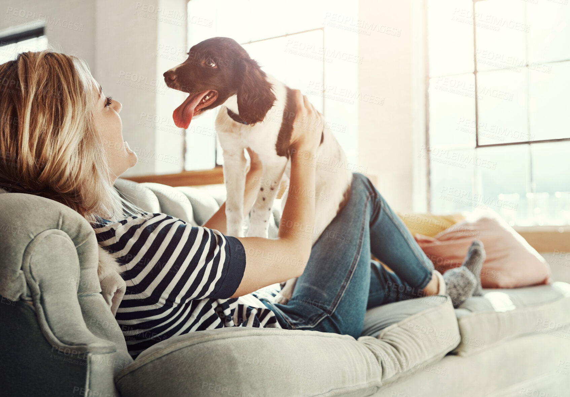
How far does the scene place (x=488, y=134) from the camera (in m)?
2.46

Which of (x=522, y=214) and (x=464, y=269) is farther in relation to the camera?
(x=522, y=214)

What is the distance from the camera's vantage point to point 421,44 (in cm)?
254

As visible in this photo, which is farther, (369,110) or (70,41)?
(369,110)

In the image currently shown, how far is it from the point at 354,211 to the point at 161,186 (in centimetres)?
63

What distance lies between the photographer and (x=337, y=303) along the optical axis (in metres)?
0.90

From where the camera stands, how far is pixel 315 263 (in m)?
0.96

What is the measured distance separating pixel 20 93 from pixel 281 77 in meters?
1.24

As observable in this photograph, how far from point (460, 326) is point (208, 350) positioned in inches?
29.8

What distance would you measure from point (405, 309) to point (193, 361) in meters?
0.65

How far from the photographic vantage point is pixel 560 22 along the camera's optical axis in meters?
2.31

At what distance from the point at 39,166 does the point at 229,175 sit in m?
0.40

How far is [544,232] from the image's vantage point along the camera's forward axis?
2.10 metres

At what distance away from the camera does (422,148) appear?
253cm

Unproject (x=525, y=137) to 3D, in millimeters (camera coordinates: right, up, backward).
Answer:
(1385, 349, -2385)

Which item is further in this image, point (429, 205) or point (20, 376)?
point (429, 205)

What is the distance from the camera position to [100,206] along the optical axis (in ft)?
2.24

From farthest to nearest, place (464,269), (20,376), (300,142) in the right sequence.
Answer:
(464,269), (300,142), (20,376)

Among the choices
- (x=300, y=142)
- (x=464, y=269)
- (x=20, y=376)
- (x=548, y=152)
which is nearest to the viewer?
(x=20, y=376)

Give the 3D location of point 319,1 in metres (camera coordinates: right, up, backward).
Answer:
(0.19, 1.09, -2.28)

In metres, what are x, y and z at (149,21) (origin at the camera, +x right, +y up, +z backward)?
(-0.47, 0.62, -1.45)

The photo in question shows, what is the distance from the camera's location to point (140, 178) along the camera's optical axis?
1.60 meters

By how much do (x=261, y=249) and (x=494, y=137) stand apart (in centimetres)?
221
